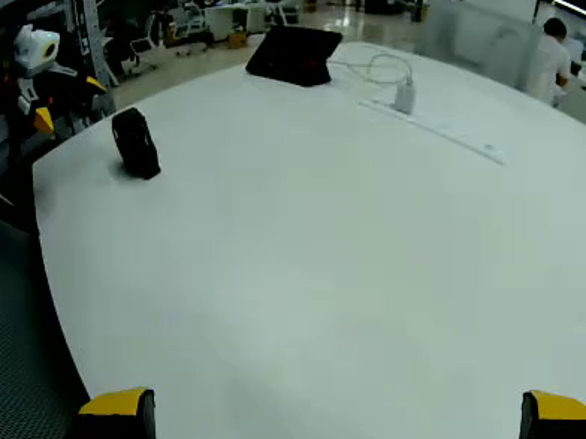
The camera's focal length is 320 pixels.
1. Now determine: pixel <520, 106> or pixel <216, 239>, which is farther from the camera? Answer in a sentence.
The more distant is pixel <520, 106>.
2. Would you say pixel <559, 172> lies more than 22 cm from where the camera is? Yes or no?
Yes.
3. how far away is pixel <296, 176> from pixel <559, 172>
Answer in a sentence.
The distance is about 42.7 cm.
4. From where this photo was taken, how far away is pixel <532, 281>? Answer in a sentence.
I'd estimate 24.0 cm.
